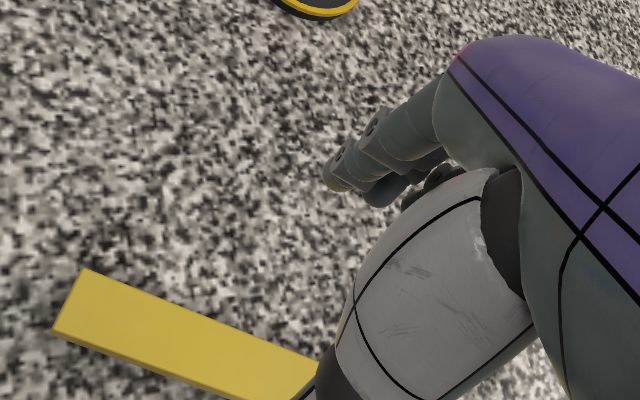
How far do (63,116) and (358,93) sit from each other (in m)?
0.236

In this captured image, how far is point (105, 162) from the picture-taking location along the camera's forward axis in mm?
381

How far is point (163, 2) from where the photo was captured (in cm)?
44.2

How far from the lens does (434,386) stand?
97 mm

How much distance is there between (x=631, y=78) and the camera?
0.094 meters

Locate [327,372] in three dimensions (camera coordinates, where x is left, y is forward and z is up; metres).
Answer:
(-0.001, 0.113, -0.033)

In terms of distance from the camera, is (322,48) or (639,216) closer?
(639,216)

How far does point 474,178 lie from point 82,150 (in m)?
0.336

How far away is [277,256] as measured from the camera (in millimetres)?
415

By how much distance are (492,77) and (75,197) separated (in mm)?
317

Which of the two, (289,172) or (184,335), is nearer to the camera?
(184,335)

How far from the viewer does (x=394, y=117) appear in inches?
6.40

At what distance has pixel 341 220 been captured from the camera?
450mm

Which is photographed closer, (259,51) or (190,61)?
(190,61)

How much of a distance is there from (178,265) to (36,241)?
8.5 cm

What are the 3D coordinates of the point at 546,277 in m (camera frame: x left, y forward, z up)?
(-0.028, 0.073, -0.010)

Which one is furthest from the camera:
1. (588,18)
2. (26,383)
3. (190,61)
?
(588,18)

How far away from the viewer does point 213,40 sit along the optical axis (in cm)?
45.1

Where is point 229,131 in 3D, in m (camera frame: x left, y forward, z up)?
(0.067, 0.431, 0.050)

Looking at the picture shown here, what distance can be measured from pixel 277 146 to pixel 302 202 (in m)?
0.047

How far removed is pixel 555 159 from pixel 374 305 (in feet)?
0.124

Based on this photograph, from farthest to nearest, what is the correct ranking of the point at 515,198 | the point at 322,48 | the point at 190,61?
the point at 322,48
the point at 190,61
the point at 515,198

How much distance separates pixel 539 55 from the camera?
10.8 cm
